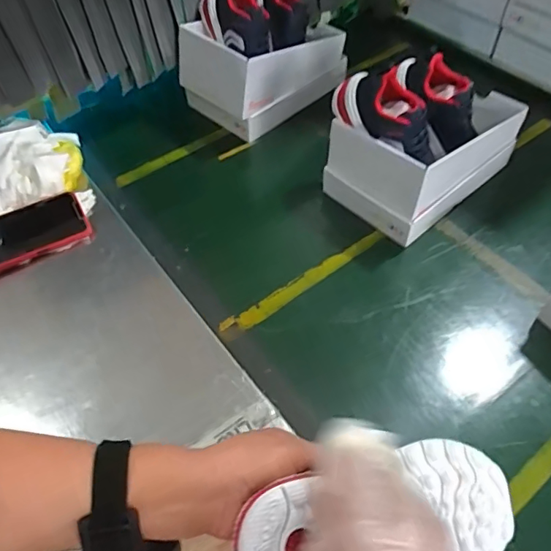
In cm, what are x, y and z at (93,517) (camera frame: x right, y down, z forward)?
(-10.9, 14.5, 30.2)

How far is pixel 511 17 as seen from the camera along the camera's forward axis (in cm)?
93.5

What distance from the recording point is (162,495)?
0.312 m

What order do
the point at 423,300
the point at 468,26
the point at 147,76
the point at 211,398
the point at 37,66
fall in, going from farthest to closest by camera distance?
the point at 468,26 → the point at 147,76 → the point at 37,66 → the point at 423,300 → the point at 211,398

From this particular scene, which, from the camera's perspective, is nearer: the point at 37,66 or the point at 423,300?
the point at 423,300

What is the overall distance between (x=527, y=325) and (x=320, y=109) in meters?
0.577

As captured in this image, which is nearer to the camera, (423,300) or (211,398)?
(211,398)

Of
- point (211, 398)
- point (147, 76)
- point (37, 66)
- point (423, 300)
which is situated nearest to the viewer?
point (211, 398)

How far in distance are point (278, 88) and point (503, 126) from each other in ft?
1.220

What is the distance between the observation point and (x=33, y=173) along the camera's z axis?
2.444 feet

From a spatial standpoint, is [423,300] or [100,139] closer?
[423,300]

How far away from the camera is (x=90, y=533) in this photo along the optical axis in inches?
11.83

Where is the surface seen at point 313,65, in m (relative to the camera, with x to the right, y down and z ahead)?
(0.070, -0.381, 0.914)

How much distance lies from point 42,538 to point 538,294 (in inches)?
25.29

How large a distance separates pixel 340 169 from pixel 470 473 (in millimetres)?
510

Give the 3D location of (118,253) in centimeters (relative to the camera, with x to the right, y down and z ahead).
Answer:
(-22.3, -3.1, 71.4)

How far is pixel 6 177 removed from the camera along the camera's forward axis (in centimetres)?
74.2

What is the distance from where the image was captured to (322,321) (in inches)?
26.31

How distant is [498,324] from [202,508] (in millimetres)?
485

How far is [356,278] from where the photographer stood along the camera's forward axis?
71.0 centimetres

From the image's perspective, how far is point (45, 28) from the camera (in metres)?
0.738

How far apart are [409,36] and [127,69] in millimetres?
640

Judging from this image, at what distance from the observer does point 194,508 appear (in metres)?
0.315
